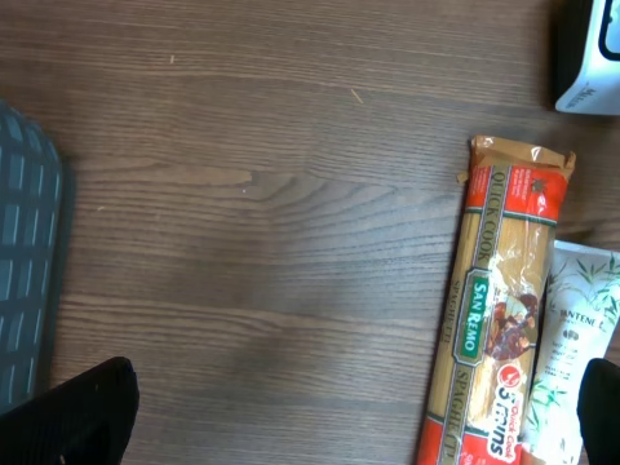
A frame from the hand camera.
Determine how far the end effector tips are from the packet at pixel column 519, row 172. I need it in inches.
12 inches, roughly.
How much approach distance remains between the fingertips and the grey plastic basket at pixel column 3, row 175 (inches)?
The grey plastic basket: 7 inches.
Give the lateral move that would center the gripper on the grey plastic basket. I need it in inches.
Probably 9 inches left.
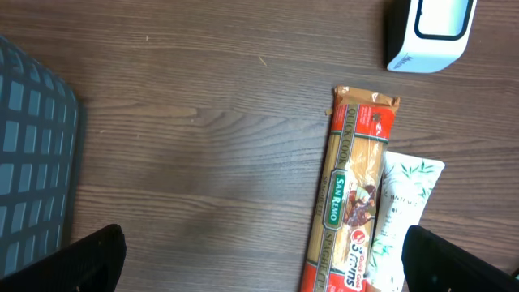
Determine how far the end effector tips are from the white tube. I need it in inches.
13 inches, roughly.
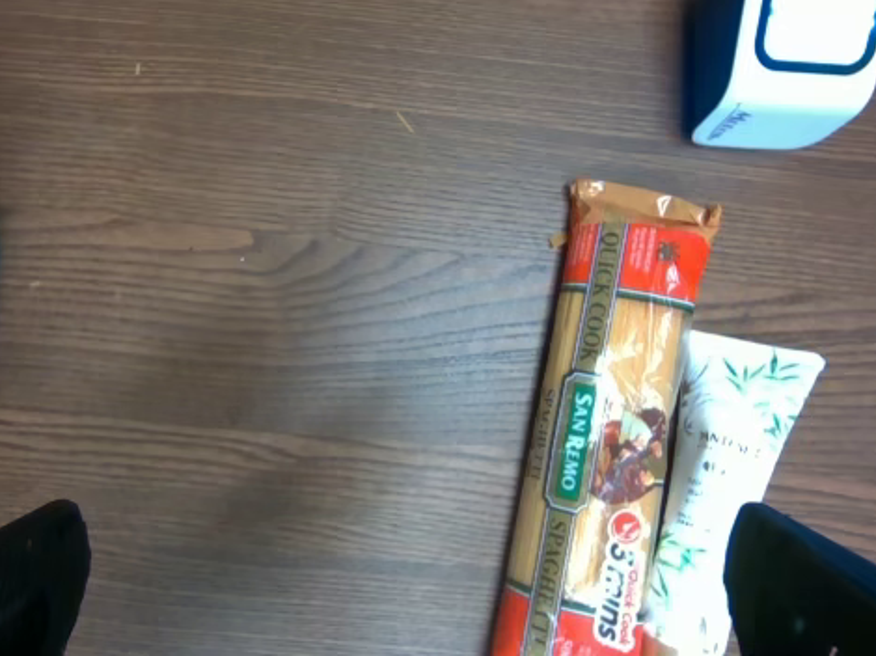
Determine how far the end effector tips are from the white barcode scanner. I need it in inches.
15 inches, roughly.
